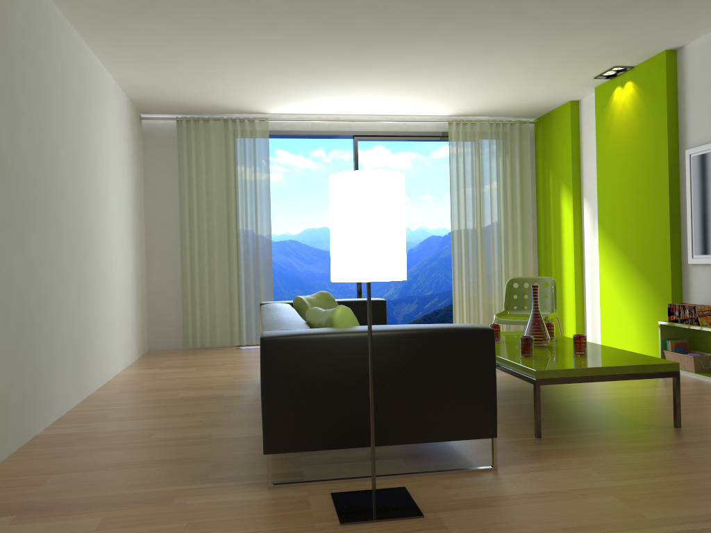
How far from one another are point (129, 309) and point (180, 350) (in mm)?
1044

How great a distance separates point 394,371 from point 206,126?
5109 millimetres

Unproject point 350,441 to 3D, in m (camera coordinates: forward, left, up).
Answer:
(2.56, 0.02, -0.73)

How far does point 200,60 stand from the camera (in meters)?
5.12

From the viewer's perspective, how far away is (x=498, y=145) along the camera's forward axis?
743cm

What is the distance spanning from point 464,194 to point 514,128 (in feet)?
3.37

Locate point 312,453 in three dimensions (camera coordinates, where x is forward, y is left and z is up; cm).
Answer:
(298, 21, -91)

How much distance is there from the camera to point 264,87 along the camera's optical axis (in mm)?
5919

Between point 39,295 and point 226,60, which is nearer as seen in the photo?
point 39,295

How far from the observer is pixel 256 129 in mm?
6938

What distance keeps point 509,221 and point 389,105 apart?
204cm

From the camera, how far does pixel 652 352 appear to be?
5.43 m

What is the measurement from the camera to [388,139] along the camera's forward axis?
736 centimetres

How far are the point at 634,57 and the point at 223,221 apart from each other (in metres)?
4.39

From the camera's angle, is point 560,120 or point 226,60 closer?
point 226,60

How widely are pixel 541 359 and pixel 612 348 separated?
65cm

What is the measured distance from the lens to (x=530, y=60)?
17.5 feet

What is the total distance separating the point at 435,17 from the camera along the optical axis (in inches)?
171

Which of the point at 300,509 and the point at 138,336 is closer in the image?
the point at 300,509

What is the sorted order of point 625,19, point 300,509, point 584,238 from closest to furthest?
point 300,509
point 625,19
point 584,238

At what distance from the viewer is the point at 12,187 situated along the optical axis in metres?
3.20

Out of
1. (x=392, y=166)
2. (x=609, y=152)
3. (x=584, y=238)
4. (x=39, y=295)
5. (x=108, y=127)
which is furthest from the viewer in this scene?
(x=392, y=166)

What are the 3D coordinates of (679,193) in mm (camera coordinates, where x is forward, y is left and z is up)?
(5164, -2716, 614)
